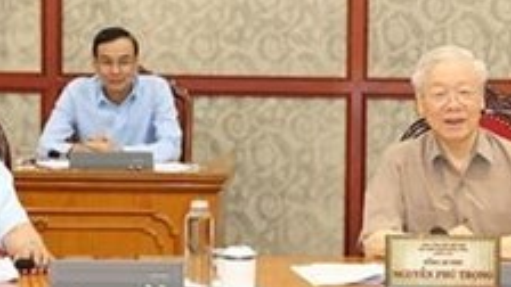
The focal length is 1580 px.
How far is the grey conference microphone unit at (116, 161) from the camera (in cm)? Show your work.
Opposite edges: (67, 160), (153, 160)
Physical size: about 29.4 cm
Apparent size = 153 - 67 = 86 px
Depth = focal length * physical size / apparent size = 1580 * 29.4 / 86 = 540.1 cm
